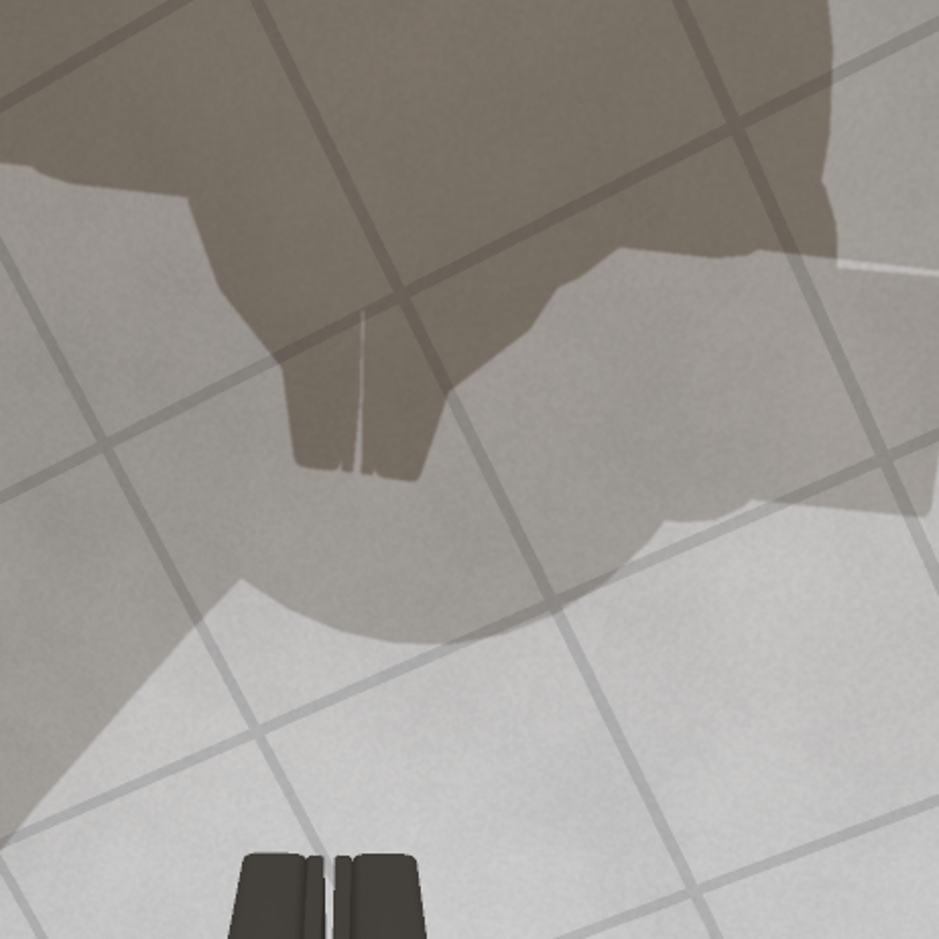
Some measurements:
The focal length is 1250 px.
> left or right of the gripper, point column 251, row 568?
left
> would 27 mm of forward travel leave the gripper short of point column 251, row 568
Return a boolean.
true
